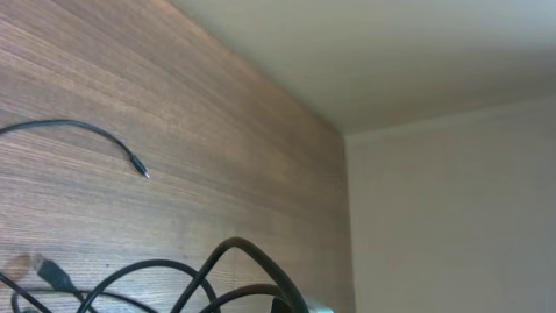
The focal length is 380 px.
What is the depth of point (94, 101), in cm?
38.2
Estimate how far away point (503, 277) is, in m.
0.79
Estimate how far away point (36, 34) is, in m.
0.34
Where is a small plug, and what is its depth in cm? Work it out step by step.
Pixel: (50, 271)
Edge pixels: (35, 258), (73, 292)
Size in the image = √((73 - 35)² + (292 - 258)²) = 51 px
True size ≈ 4.4 cm
Depth = focal length · true size / size in the image = 380 · 4.4 / 51 = 32.8 cm
